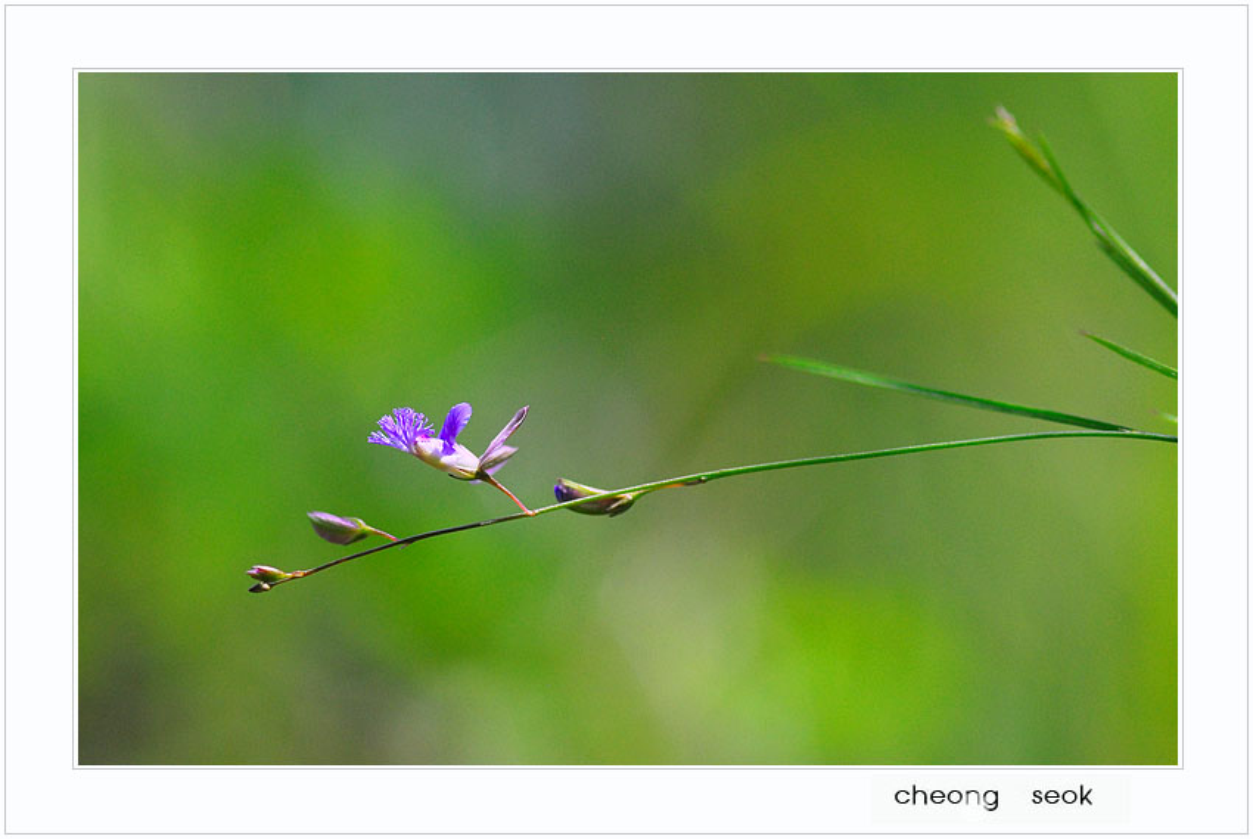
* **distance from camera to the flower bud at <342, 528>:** 76 millimetres
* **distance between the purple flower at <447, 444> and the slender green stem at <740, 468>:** 19 millimetres
